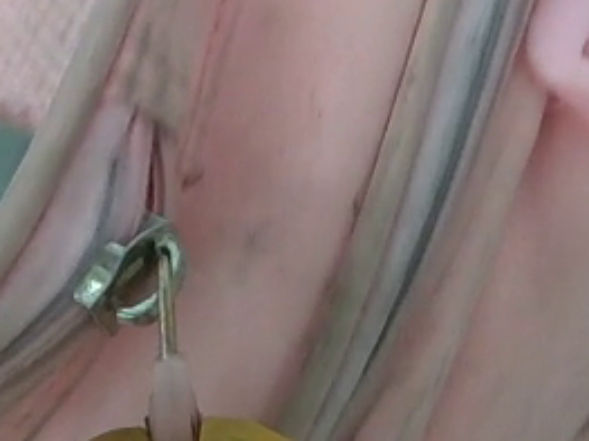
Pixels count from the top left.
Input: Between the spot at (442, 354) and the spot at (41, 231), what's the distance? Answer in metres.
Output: Around 0.065 metres.
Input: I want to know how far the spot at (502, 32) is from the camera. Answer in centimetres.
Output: Approximately 12.9 centimetres.
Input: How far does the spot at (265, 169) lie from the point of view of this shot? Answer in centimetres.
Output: It's roughly 12.1 centimetres from the lens.
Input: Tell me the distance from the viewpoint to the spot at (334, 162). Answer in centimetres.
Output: Close to 12.2 centimetres.
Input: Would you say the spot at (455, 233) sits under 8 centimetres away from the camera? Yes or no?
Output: no
